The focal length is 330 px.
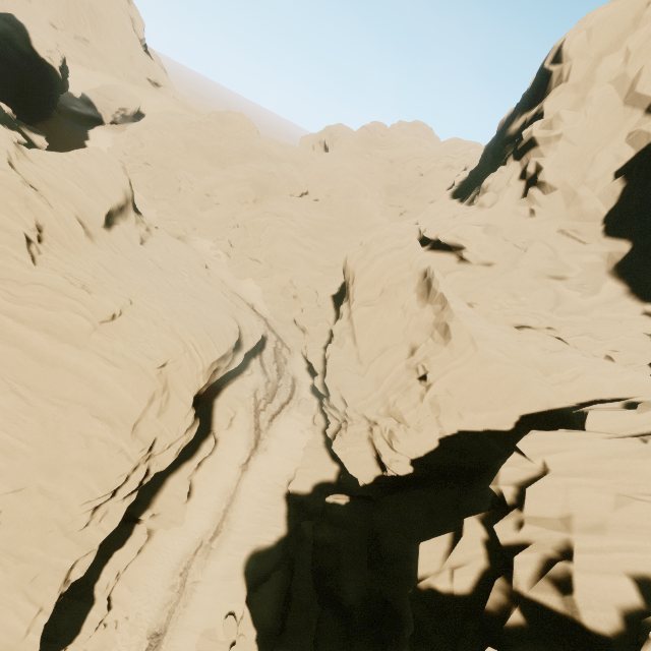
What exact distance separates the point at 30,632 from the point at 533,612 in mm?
20067

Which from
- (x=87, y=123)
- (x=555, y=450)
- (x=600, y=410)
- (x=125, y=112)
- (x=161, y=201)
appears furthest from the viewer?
(x=125, y=112)

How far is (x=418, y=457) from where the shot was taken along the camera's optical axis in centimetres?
1814

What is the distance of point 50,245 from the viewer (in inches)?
779

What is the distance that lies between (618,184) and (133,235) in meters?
32.9

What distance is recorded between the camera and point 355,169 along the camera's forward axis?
5088 centimetres

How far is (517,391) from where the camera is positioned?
1611cm

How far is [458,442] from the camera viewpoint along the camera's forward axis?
16734 mm

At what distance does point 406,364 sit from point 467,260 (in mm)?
8556

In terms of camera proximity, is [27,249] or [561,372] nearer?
[561,372]

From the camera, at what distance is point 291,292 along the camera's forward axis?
40.1 m

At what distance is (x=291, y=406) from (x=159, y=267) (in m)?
16.8

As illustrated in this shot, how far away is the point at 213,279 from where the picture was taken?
99.8 ft

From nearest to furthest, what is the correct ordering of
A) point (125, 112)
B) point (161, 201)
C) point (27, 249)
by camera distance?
point (27, 249), point (161, 201), point (125, 112)

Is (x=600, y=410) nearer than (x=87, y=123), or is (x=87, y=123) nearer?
(x=600, y=410)

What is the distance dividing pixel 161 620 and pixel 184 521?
522 cm

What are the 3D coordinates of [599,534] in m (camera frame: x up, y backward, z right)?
(-5.23, -8.14, 6.86)

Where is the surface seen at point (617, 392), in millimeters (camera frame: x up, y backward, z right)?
(-3307, -16156, 14515)

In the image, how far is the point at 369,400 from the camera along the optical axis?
22812 mm

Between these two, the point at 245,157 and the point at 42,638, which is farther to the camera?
the point at 245,157

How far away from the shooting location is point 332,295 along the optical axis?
122ft

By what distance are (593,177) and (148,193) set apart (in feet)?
181

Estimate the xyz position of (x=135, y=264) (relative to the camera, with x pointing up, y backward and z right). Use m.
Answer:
(4.58, -24.62, -14.35)
